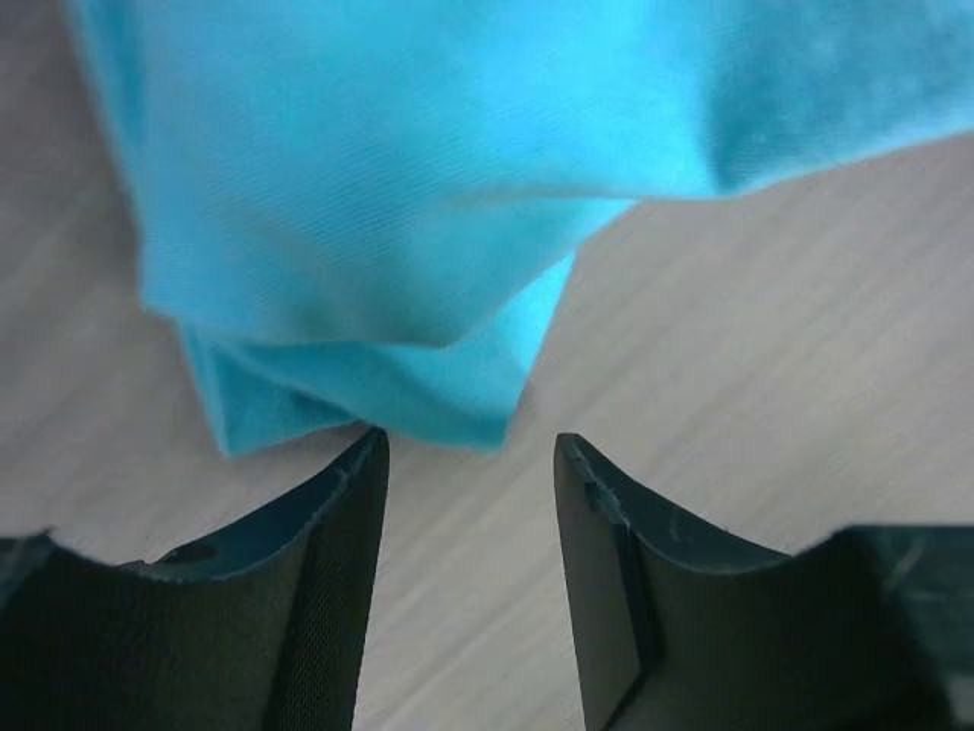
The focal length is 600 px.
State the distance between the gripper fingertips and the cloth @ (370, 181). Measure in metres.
Around 0.07m
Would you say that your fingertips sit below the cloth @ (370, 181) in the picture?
Yes
